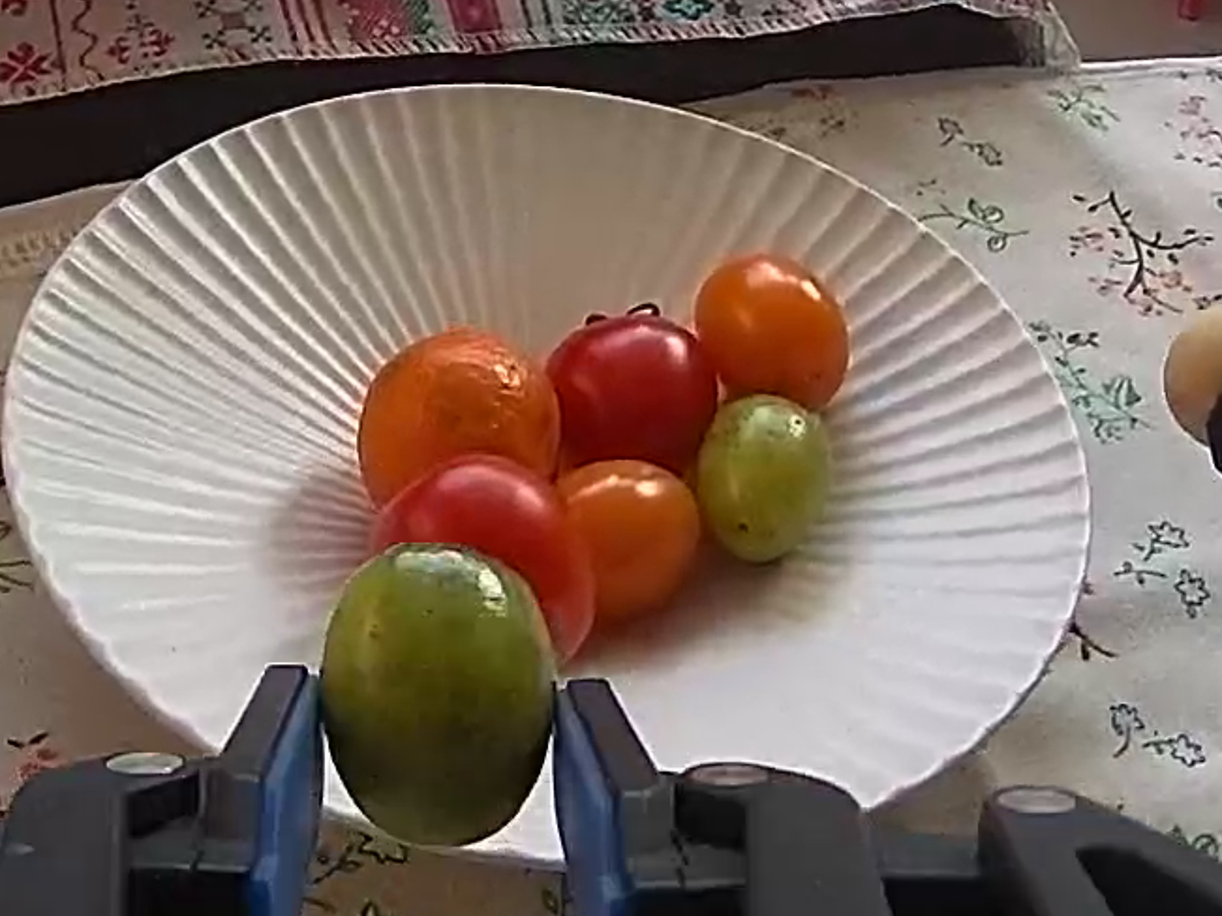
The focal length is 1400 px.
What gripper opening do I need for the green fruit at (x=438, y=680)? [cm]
2.5 cm
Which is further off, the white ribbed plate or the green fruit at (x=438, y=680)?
the white ribbed plate
